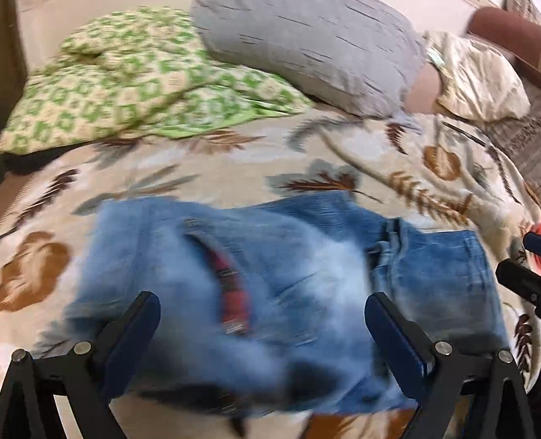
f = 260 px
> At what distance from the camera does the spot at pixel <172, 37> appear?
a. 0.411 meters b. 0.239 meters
a. 0.411 meters
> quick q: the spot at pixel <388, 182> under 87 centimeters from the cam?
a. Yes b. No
a. Yes
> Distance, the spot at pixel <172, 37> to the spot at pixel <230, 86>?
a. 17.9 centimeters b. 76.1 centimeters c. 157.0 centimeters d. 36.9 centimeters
a. 17.9 centimeters
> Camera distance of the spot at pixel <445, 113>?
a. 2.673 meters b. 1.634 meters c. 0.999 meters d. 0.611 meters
d. 0.611 meters
